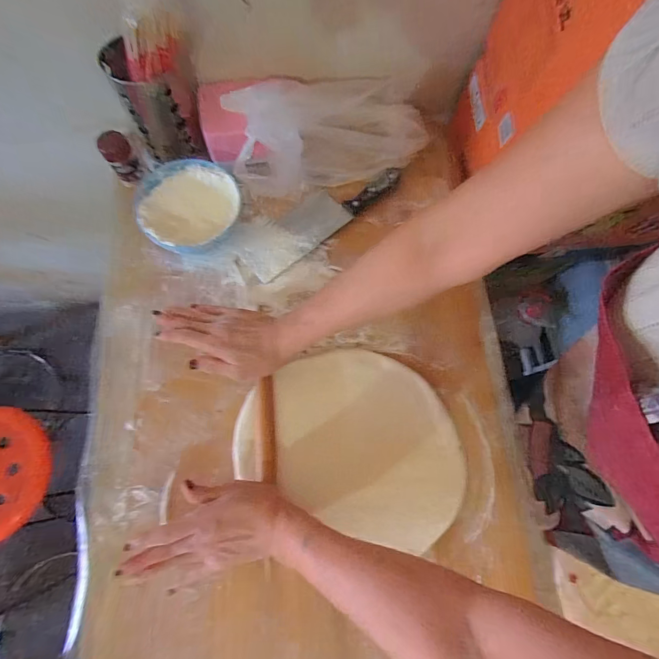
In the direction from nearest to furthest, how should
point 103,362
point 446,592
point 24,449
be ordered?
point 446,592 < point 103,362 < point 24,449

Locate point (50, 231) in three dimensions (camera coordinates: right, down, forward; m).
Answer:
(-0.726, -0.256, 0.950)

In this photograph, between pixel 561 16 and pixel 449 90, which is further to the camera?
pixel 449 90

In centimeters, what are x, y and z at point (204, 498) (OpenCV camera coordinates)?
(-13.8, 18.7, 40.4)

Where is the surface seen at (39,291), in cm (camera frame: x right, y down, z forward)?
(-91.0, -12.0, 114.7)

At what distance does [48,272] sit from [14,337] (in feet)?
0.929

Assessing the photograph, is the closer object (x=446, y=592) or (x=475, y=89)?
(x=446, y=592)

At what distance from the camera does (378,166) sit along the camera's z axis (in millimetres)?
610

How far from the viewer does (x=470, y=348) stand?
55.1 cm

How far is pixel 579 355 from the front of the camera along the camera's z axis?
0.549 meters

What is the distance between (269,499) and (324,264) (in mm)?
340

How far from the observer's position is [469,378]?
529 millimetres

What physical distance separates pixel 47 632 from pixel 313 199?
1.361 metres

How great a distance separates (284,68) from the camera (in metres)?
0.614

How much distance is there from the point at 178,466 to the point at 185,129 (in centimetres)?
50.4

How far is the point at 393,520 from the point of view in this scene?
45.5 centimetres

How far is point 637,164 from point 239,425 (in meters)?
0.467

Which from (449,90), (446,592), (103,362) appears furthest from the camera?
(449,90)

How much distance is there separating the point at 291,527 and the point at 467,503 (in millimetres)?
239

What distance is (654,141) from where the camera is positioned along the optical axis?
0.196 m

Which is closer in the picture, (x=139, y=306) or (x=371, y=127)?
(x=139, y=306)

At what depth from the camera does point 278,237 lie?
582mm

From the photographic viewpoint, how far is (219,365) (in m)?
0.464
